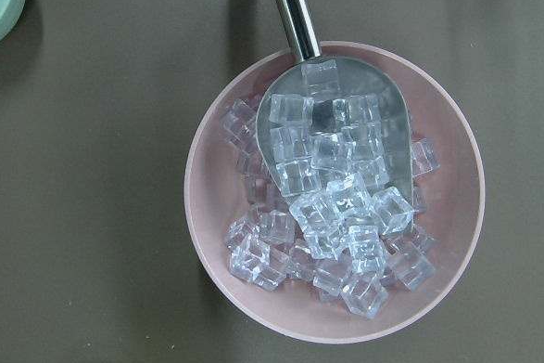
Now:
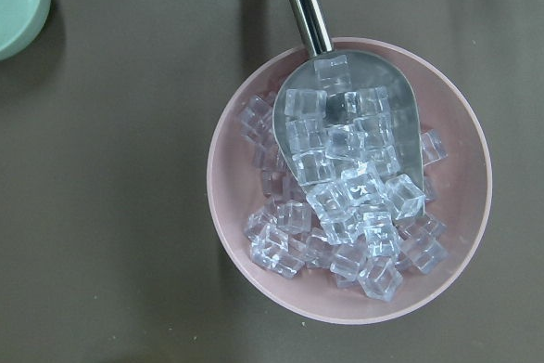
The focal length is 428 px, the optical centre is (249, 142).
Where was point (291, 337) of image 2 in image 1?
[273, 348]
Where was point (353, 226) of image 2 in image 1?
[338, 240]
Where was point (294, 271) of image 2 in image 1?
[275, 283]
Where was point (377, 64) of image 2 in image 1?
[367, 71]
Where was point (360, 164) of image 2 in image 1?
[348, 176]
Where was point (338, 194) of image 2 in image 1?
[323, 206]
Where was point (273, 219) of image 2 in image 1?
[256, 228]
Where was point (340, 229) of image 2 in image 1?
[324, 243]
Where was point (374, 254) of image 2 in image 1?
[359, 270]
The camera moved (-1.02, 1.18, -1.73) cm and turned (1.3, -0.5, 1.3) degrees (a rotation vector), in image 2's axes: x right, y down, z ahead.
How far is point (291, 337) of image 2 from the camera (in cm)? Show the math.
Same point in image 1: (273, 348)
Lens distortion: small
Without the rotation = (273, 348) rotated by (-1.3, 0.5, -1.3) degrees = (282, 360)
Parallax in y = 360 − 337 = 23 px
Pixels from centre = 360 − 142 = 218 px
Depth = (focal length × move down − pixels from centre × move ahead) / parallax = (428 × 1.18 − 218 × (-1.73)) / 23 = (505.04 − (-377.14)) / 23 = 882.18 / 23 = 38.4 cm
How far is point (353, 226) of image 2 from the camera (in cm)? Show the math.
Same point in image 1: (338, 240)
Lens distortion: small
Without the rotation = (338, 240) rotated by (-1.3, 0.5, -1.3) degrees = (345, 248)
Parallax in y = 248 − 226 = 22 px
Pixels from centre = 248 − 142 = 106 px
Depth = (focal length × move down − pixels from centre × move ahead) / parallax = (428 × 1.18 − 106 × (-1.73)) / 22 = (505.04 − (-183.38)) / 22 = 688.42 / 22 = 31.3 cm
